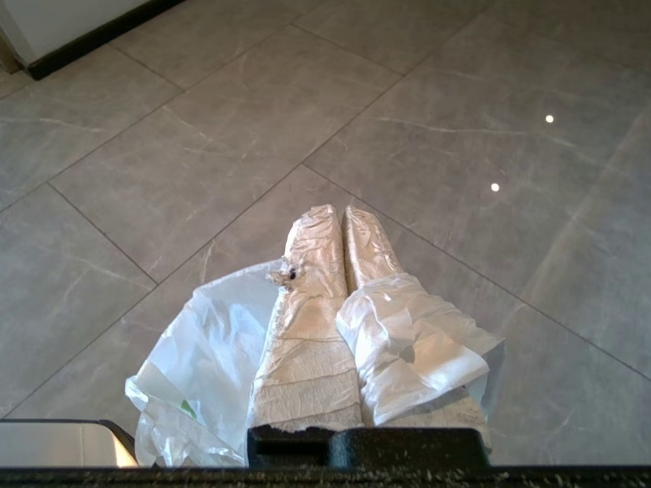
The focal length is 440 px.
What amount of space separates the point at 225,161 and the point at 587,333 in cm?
79.7

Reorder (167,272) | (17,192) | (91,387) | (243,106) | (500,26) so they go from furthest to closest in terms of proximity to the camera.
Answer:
(500,26) > (243,106) > (17,192) > (167,272) > (91,387)

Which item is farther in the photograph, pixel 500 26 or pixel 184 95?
pixel 500 26

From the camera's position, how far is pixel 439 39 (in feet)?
4.215

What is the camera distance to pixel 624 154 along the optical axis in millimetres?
1025

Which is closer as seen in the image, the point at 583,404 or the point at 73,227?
the point at 583,404

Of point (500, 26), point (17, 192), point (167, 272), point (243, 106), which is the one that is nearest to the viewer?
point (167, 272)

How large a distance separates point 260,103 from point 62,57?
60.4 cm

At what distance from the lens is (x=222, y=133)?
105.7 centimetres

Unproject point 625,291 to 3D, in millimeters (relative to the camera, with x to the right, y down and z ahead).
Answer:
(544, 86, 826)

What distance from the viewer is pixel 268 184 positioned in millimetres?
963

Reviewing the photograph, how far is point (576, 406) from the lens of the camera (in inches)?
27.81

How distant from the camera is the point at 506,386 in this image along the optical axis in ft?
2.383

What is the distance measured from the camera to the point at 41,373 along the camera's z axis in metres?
0.717

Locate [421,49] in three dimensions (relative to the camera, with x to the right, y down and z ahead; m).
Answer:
(0.268, -0.551, 1.258)

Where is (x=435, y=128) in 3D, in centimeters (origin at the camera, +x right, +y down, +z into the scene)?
(25.9, -27.7, 106.9)

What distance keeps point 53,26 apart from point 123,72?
0.207 metres

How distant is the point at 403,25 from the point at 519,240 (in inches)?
31.42

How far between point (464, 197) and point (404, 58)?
1.672 ft

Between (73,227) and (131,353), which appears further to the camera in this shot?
(73,227)

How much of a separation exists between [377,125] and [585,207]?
48.4cm

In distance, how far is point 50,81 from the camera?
3.848ft

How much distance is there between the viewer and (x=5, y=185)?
37.66 inches
